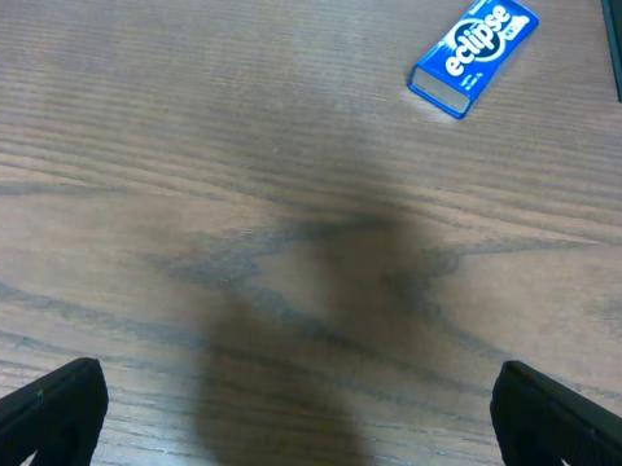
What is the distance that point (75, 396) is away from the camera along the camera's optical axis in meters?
0.084

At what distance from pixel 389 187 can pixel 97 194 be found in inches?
6.14

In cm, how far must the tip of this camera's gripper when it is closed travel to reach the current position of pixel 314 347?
10.2

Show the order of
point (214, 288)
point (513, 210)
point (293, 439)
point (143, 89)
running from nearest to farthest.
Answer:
point (293, 439)
point (214, 288)
point (513, 210)
point (143, 89)

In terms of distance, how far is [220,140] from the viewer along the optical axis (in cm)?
23.5

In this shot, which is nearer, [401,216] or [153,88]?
[401,216]

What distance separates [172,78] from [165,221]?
9.4cm

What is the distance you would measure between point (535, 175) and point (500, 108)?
46 mm

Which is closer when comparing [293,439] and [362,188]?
[293,439]

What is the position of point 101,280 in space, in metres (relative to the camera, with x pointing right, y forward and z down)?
(-0.103, 0.203, 0.023)

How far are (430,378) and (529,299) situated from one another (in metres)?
0.064

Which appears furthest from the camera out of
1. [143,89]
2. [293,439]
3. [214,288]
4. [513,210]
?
[143,89]

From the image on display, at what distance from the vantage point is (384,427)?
0.184 m

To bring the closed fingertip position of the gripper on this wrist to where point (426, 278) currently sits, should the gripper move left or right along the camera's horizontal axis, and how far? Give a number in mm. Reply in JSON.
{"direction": "right", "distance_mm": 61}

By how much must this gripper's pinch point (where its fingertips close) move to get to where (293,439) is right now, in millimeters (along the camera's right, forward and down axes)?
(-3, 86, 55)

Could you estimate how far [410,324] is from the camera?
7.91 inches

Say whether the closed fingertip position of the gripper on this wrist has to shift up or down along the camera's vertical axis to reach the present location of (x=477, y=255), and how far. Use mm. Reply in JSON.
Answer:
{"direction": "up", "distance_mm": 23}

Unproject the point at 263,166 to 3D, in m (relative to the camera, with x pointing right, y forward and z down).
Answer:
(-0.026, 0.230, -0.036)

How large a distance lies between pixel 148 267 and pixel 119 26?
165 millimetres

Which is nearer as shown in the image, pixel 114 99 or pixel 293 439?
pixel 293 439

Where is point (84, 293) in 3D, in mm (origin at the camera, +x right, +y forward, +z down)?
(-111, 201, 29)

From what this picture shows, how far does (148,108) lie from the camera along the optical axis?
0.792ft

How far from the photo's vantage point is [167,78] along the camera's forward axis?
250 millimetres

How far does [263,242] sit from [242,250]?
0.011m

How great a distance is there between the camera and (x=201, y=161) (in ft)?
0.753

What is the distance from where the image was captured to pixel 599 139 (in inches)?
9.56

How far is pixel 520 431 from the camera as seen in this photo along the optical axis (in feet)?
0.274
